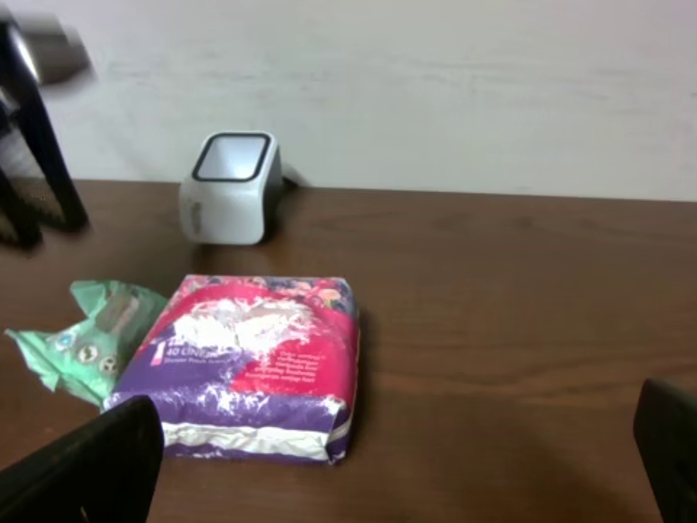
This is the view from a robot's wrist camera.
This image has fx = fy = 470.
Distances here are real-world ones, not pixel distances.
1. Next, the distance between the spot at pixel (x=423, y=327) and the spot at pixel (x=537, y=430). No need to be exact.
They're about 120 mm apart.
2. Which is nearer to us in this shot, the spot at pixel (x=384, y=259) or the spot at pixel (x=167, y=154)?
the spot at pixel (x=384, y=259)
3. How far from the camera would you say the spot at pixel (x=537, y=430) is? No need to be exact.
The depth is 284 mm.
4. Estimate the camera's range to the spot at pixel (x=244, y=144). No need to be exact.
That's 528 mm.
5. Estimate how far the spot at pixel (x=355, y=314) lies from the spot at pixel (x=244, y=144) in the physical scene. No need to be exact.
I'd say 290 mm.
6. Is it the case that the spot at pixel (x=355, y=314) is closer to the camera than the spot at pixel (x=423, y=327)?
Yes
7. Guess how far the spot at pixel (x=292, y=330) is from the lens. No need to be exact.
Close to 285 mm.
